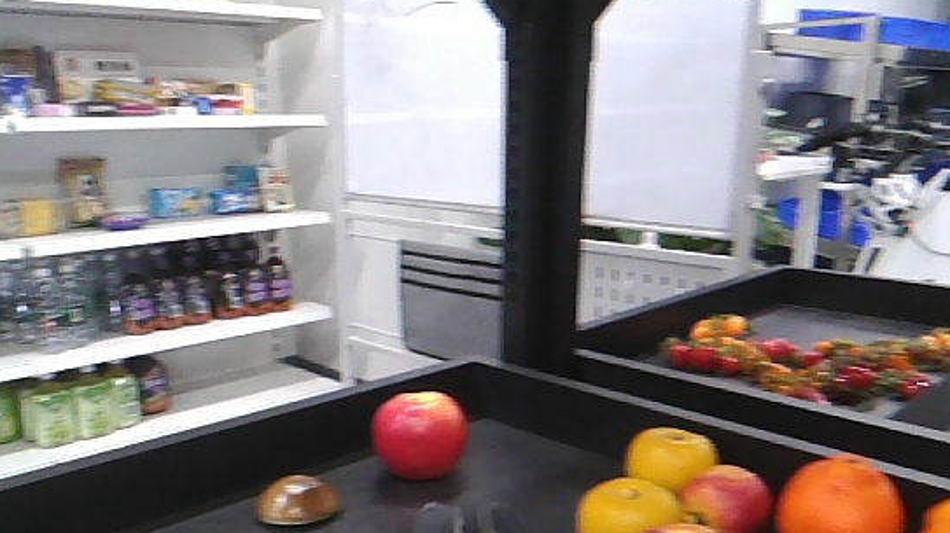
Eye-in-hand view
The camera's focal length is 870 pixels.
> Measured side to side, is the round dark-red apple at [420, 429] larger than 0.04 m?
A: Yes
B: No
A
